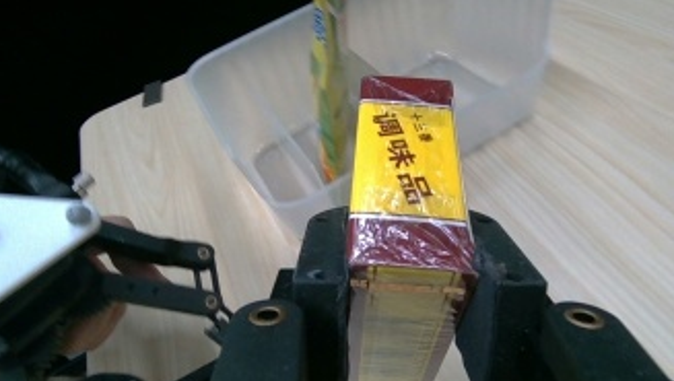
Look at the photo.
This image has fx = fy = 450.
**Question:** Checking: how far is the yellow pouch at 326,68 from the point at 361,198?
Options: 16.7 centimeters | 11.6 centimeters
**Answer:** 16.7 centimeters

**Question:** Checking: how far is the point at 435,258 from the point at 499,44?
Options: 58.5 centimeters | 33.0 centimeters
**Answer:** 33.0 centimeters

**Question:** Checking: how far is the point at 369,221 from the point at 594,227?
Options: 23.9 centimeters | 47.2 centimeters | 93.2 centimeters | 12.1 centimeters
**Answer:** 23.9 centimeters

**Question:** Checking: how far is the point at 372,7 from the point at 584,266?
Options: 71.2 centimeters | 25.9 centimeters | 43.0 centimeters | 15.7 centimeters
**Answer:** 25.9 centimeters

